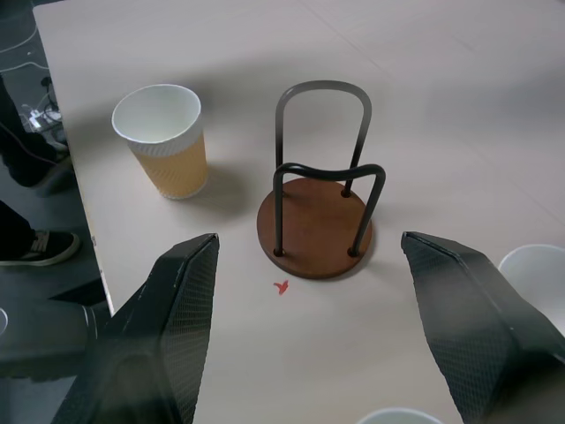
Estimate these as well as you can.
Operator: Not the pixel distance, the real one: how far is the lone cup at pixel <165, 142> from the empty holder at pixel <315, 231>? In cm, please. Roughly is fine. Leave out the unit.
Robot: 15
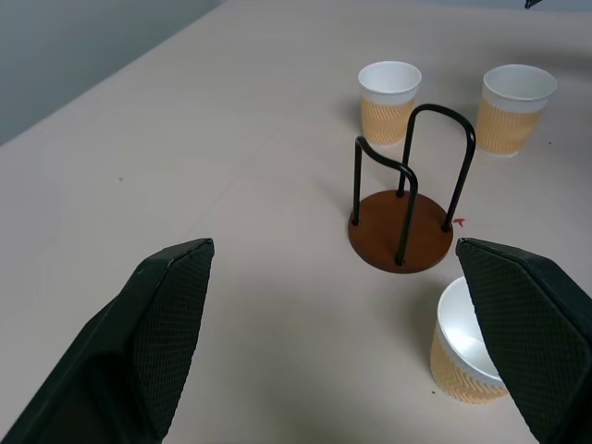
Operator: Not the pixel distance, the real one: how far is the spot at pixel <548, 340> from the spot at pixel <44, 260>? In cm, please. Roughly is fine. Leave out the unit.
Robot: 48
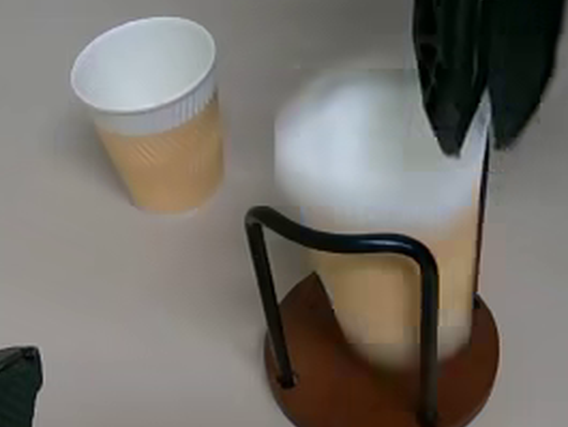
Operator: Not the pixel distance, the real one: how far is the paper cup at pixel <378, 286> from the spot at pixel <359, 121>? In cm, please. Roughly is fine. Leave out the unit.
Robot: 6
